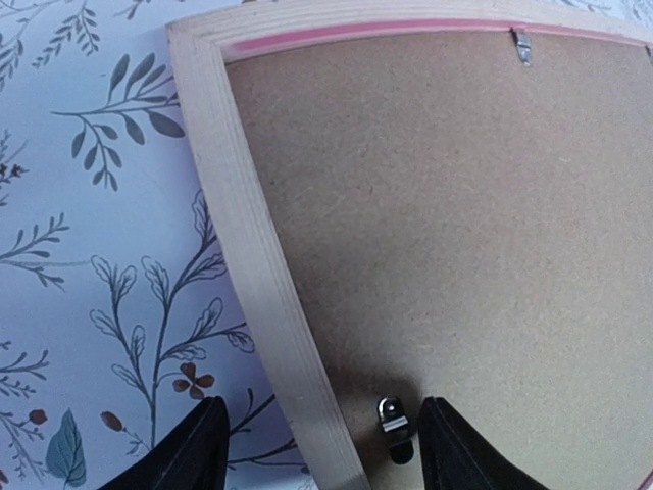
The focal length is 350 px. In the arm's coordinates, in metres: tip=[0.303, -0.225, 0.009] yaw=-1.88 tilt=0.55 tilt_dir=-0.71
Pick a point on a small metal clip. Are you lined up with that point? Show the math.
Small metal clip: at (522, 41)
Going straight down, the gripper lands at: (324, 416)
Offset right in the picture ~ 0.086 m
Offset up in the picture ~ 0.136 m
Picture right, in the arm's axes = (cos(yaw), sin(yaw)) = (cos(-1.88), sin(-1.88)) = (-0.304, -0.953)
Picture up, in the arm's axes = (-sin(yaw), cos(yaw)) = (0.953, -0.304)
Move = offset right * picture right + offset up * picture up = 0.086 * (-0.304, -0.953) + 0.136 * (0.953, -0.304) = (0.103, -0.123) m
New position = tip + move = (0.303, -0.225) + (0.103, -0.123) = (0.406, -0.348) m
Length of the move = sqrt(0.103**2 + (-0.123)**2) = 0.160 m
Lined up (within 0.02 m)? 0.160 >= 0.02, so no
